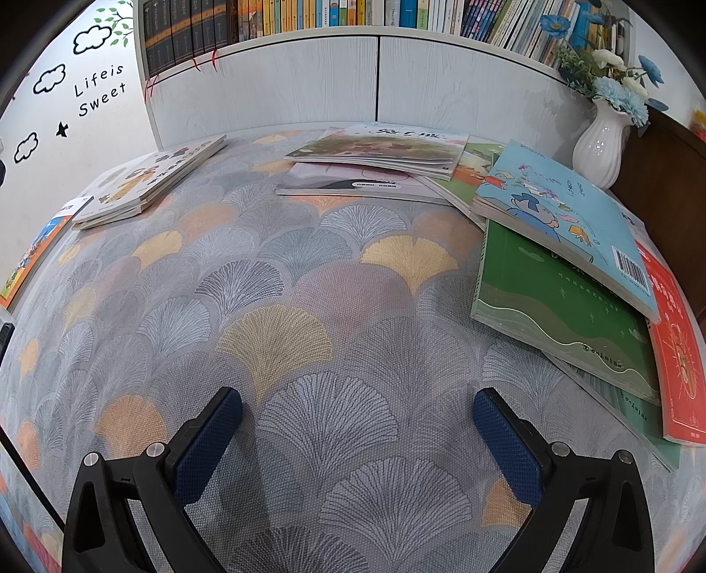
From the camera, how far is the spot at pixel column 270, row 507? Measure in inches. 2.9 in
From the camera, how far is the spot at pixel column 414, row 415? Measure in inches. 3.9 in
From the camera, how far is the spot at pixel column 261, row 156? Measure in inches. 11.3 in
